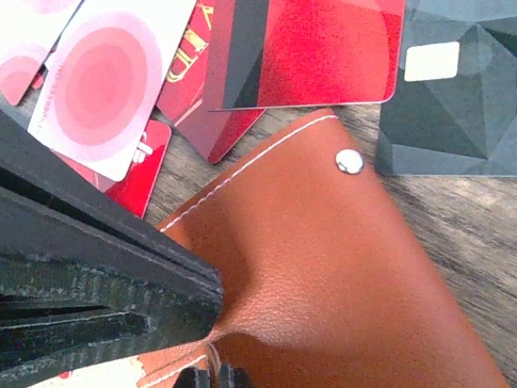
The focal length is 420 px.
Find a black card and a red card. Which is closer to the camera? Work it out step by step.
Black card: at (467, 112), depth ≈ 9.4 cm
Red card: at (289, 46), depth ≈ 11.5 cm
Compare the depths: 9.4 < 11.5
Answer: black card
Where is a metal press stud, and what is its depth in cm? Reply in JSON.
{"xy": [349, 160], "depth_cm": 9.5}
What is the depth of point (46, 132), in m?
0.158
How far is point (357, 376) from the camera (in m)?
0.086
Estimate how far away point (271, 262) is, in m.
0.098
